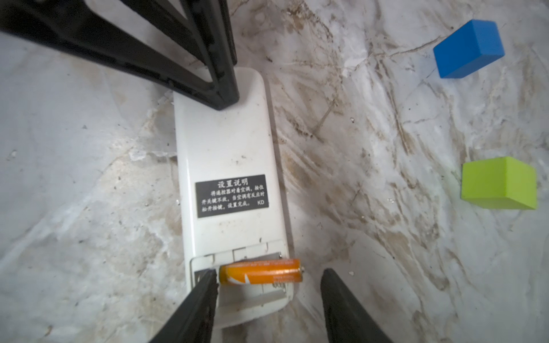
Is the sign of range_to(the blue cube at column 471, row 48) minus range_to(the thin orange cylindrical battery at column 277, row 270) positive or negative? Format: JSON
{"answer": "positive"}
Which side of the thin orange cylindrical battery at column 277, row 270, left or right as the camera sees it, would you poke so that it slides closer to the blue cube at column 471, row 48? Format: JSON
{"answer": "left"}
Would the green cube at column 498, row 181 be in the half of this photo touching the neighbouring image if the neighbour went on the left? Format: JSON
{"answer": "no"}
If objects are stored in an array ordered by image column, with index 0 at the left, which gets index 0: the blue cube at column 471, row 48 or the thin orange cylindrical battery at column 277, row 270? Format: JSON
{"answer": "the thin orange cylindrical battery"}
